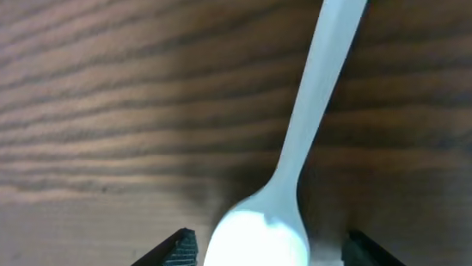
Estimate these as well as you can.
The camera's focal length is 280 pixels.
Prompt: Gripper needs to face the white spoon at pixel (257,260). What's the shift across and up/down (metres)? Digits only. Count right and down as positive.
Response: [-0.002, 0.002]

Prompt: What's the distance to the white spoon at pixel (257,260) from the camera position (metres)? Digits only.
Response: 0.091

